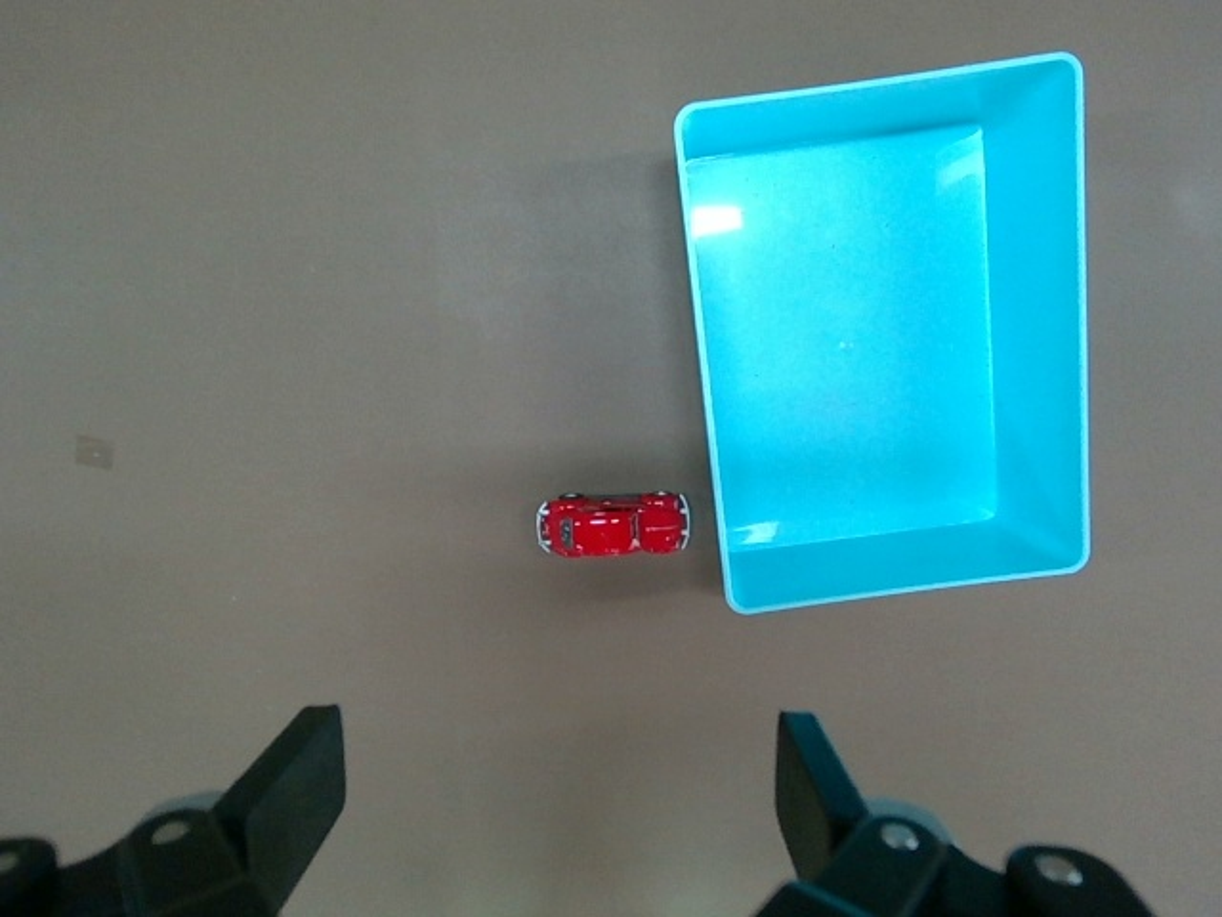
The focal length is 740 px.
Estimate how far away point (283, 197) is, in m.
0.54
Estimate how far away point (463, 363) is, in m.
0.56
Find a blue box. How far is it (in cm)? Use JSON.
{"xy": [884, 230], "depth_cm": 53.7}
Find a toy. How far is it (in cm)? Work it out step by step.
Position in the image: (625, 524)
Edges: (537, 526), (688, 523)
Size in pixels = √((688 - 537)² + (526 - 523)²) = 151 px
Actual size ≈ 11.3 cm
Distance = focal length · actual size / size in pixels = 740 · 11.3 / 151 = 55.4 cm
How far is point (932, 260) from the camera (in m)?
0.54
